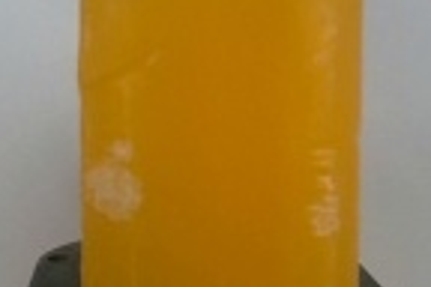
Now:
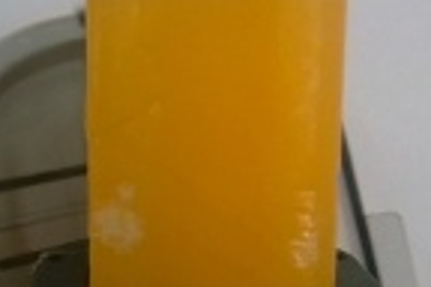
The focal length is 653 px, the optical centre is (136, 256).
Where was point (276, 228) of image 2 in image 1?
moved
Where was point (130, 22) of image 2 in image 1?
moved
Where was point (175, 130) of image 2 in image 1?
moved
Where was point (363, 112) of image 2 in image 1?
out of view
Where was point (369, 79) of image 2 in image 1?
out of view
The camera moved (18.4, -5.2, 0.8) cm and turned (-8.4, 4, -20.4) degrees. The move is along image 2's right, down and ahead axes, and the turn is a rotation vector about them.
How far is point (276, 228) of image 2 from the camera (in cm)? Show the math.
In image 1: it moved, so can't triangulate
Estimated depth ≈ 7.3 cm
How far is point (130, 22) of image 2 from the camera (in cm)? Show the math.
In image 1: it moved, so can't triangulate
Estimated depth ≈ 7.2 cm
